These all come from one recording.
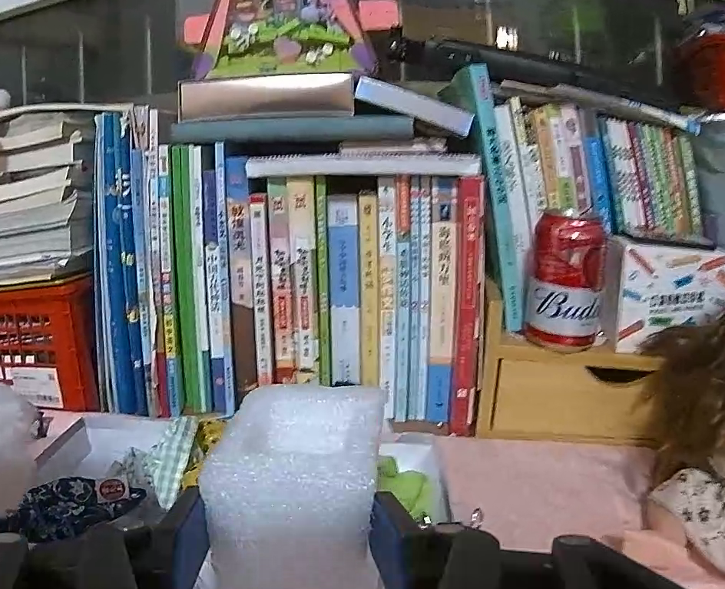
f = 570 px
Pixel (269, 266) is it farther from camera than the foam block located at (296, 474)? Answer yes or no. Yes
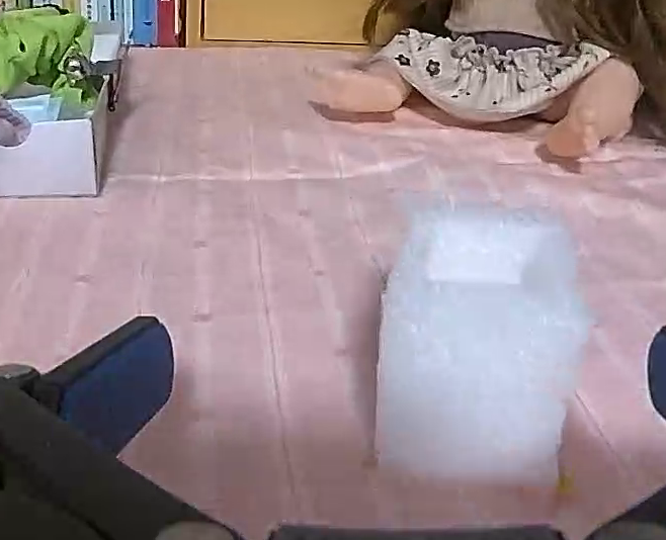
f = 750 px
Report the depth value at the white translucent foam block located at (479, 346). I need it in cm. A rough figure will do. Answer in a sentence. The white translucent foam block located at (479, 346) sits about 14 centimetres away.
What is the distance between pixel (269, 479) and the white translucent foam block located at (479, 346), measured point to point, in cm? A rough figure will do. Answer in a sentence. They're about 7 centimetres apart.
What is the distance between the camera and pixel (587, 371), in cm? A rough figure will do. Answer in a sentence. I'd estimate 23 centimetres.
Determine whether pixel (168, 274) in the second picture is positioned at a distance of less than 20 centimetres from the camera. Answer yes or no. No
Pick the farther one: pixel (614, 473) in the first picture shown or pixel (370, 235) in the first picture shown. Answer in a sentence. It's pixel (370, 235) in the first picture shown.
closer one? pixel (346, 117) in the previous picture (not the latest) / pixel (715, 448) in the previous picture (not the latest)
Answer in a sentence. I'd say pixel (715, 448) in the previous picture (not the latest).
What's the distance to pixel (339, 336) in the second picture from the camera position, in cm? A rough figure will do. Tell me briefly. About 24 centimetres from the camera.
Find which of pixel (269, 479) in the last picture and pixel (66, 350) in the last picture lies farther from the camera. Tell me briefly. Pixel (66, 350) in the last picture, I'd say.
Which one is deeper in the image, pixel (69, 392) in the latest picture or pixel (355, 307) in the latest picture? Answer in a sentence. Pixel (355, 307) in the latest picture lies farther out.
